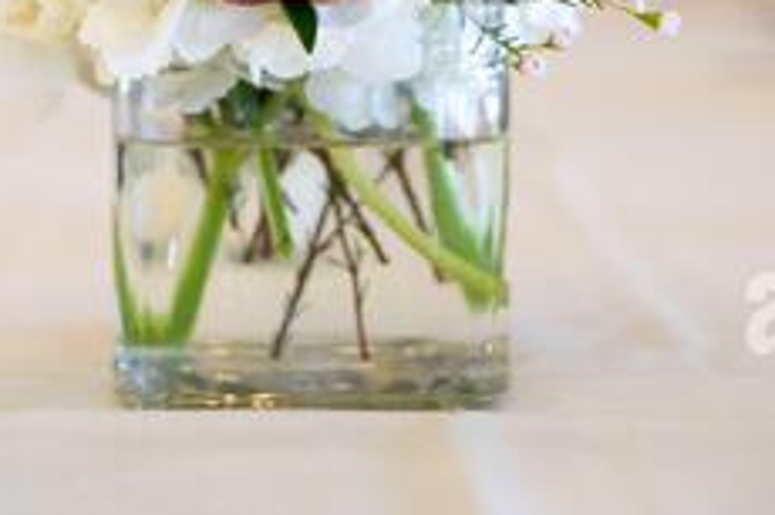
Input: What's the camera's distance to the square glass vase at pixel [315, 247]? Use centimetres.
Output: 75.2 cm
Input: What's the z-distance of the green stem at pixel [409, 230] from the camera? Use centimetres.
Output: 75.2 cm
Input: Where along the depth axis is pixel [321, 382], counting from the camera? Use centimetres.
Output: 75.1 cm
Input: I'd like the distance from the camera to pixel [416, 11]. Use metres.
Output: 0.721 m
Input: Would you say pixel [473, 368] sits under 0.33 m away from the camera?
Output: no
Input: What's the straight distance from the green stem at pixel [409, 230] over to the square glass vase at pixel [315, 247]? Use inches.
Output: 1.2 in
